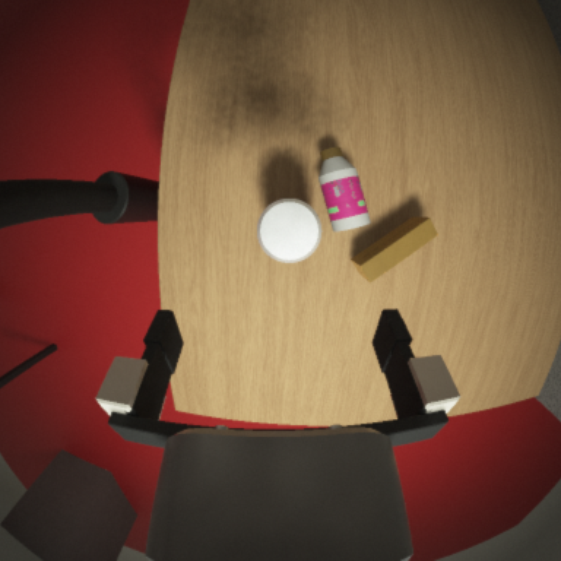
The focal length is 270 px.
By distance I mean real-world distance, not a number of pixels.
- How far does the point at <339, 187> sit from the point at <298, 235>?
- 10.5 cm
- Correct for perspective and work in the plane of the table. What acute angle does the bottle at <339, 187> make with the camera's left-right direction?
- 74 deg
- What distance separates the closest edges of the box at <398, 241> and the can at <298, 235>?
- 6.8 cm
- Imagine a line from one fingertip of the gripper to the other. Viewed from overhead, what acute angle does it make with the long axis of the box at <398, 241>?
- 35 deg
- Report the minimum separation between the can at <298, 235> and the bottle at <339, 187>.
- 2.3 cm
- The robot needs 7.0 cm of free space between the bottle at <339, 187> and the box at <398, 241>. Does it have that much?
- Nope
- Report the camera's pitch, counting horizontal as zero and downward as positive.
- 77 deg
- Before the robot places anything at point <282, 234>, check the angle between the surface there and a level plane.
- 0 deg
